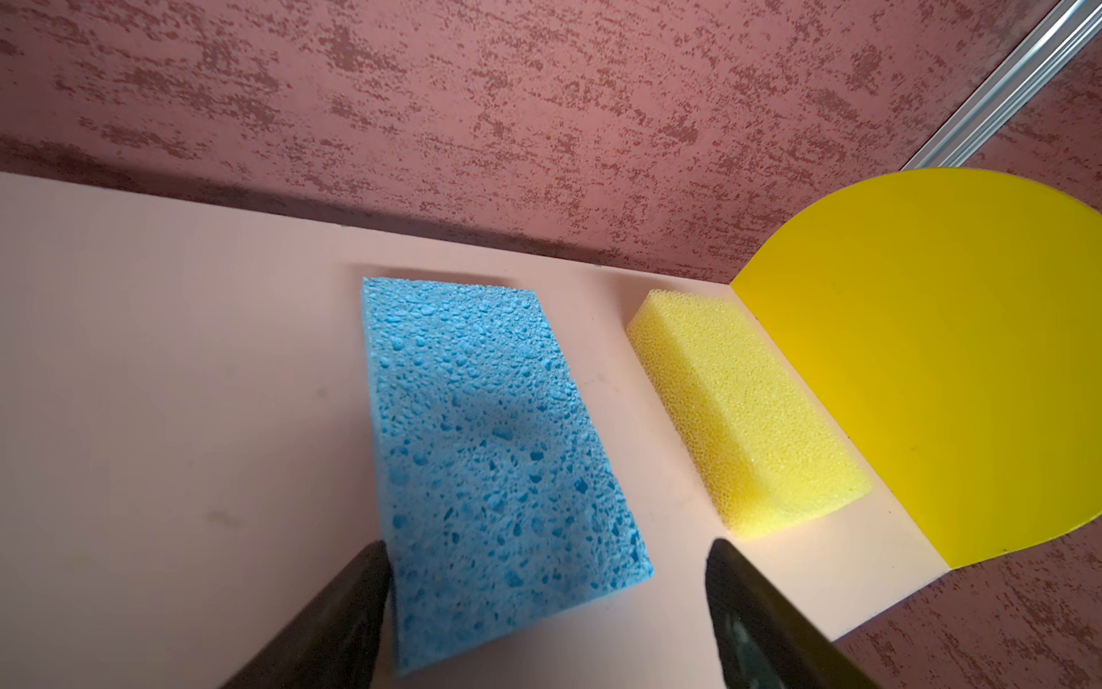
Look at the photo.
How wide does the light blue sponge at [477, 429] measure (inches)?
It's about 2.9in across.
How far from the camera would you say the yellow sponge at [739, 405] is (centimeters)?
16.8cm.
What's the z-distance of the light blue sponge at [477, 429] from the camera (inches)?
Approximately 5.0in.
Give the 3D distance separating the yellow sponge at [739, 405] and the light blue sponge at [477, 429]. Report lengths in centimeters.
Roughly 11.4cm in a straight line.
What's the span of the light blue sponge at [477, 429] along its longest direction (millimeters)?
Best guess, 119mm.
